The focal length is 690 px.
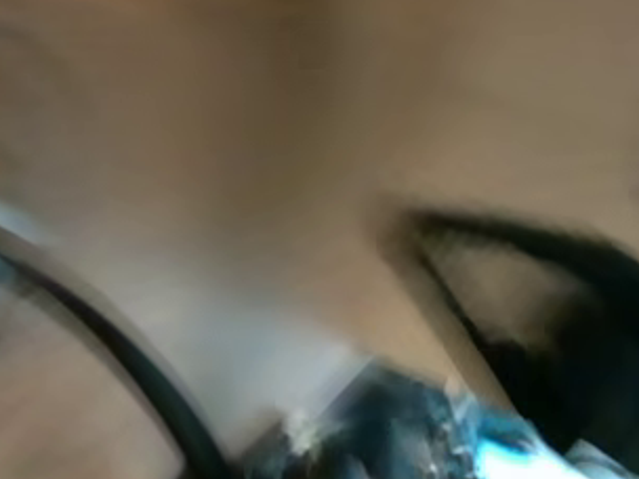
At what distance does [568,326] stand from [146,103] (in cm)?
19.5

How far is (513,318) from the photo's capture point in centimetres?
24.0

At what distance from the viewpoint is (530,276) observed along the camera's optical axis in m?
0.244

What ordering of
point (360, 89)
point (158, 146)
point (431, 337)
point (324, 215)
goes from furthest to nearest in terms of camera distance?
1. point (431, 337)
2. point (360, 89)
3. point (324, 215)
4. point (158, 146)

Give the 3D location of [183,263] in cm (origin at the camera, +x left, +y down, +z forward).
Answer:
(7.7, 1.4, 37.9)

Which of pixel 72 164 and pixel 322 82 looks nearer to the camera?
pixel 72 164

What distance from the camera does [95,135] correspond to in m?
0.279

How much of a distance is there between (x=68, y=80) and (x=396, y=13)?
33.1 centimetres

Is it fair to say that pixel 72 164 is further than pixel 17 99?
Yes

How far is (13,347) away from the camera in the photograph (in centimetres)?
27.9

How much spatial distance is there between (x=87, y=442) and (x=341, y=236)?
8.96 inches

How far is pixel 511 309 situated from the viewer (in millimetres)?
241

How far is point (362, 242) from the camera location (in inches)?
20.20

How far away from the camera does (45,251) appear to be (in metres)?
0.275

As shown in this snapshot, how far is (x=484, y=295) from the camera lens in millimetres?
247

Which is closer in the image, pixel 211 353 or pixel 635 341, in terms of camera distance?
pixel 635 341

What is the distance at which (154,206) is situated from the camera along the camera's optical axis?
1.101ft

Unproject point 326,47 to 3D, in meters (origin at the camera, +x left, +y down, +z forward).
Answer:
(-0.003, -0.123, 0.445)

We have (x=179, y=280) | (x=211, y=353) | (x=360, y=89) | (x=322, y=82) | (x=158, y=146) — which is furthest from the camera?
(x=360, y=89)

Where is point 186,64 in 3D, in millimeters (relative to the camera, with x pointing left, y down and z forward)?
(63, -82, 318)

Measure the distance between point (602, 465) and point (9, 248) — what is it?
8.68 inches

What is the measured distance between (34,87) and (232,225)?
0.187 metres

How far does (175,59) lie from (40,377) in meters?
0.158
